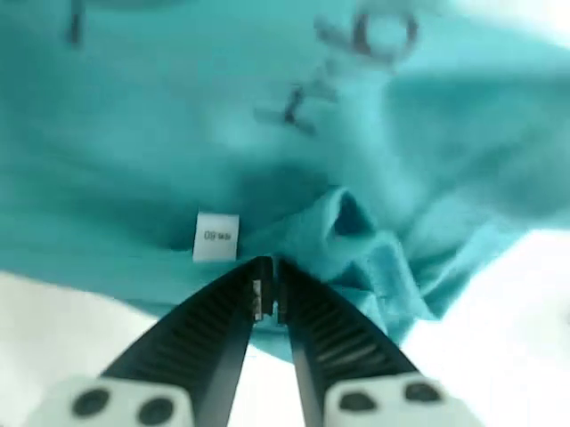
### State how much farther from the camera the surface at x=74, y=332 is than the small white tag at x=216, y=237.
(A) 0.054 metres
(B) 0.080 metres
A

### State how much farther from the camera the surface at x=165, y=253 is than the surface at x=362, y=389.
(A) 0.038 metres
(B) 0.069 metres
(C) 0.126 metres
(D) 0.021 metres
B

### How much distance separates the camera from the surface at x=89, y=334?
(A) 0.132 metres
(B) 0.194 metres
B

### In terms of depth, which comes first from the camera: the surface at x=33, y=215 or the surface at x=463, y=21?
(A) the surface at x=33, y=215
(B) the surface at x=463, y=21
B

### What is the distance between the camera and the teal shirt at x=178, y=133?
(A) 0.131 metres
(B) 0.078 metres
A

